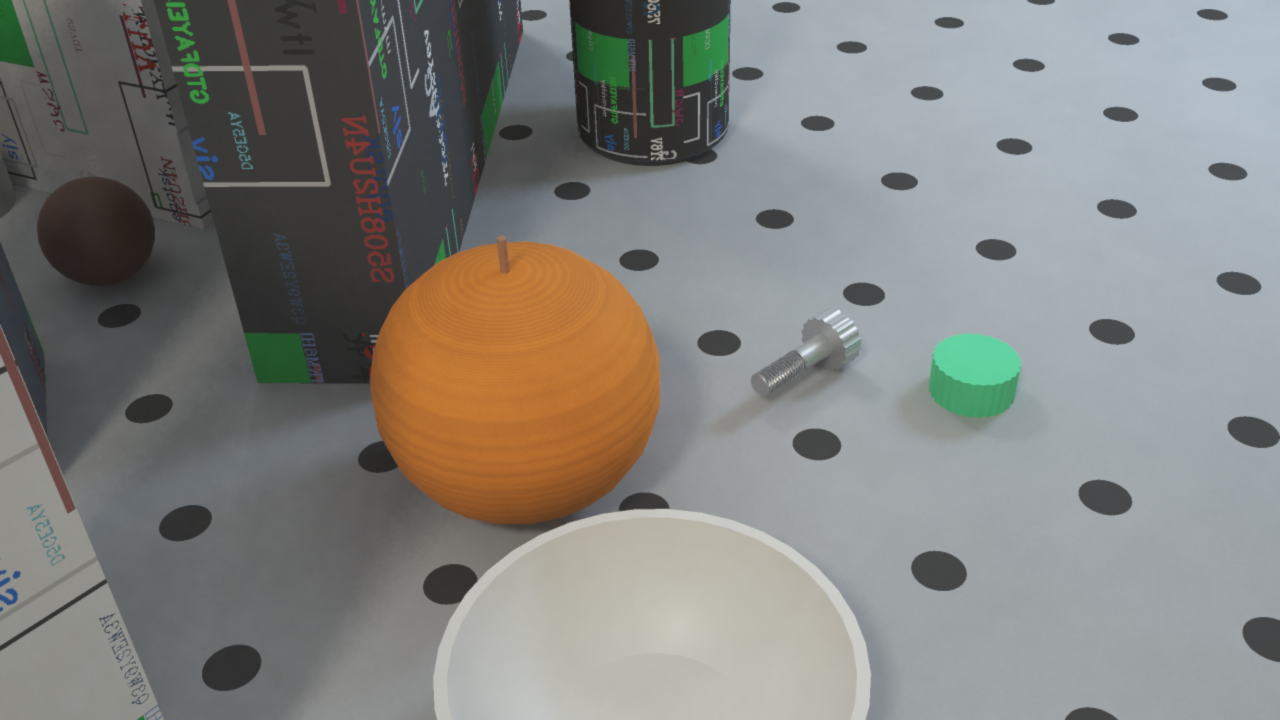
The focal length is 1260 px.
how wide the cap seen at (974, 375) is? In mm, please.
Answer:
26 mm.
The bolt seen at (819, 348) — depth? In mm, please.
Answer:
405 mm.
